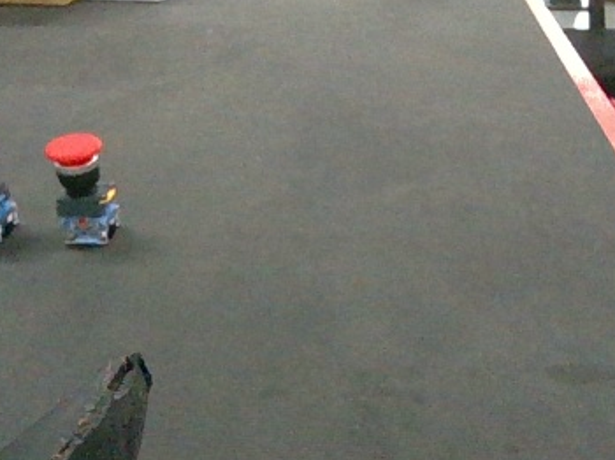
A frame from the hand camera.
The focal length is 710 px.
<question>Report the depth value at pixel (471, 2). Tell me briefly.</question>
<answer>Roughly 115.9 centimeters from the viewpoint.</answer>
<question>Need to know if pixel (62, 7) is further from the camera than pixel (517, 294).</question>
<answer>yes</answer>
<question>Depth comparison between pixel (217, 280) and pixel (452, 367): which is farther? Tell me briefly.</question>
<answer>Probably pixel (217, 280).</answer>
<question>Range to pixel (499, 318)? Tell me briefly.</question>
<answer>About 45.2 centimeters.</answer>
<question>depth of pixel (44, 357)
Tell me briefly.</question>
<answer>Approximately 43.7 centimeters.</answer>
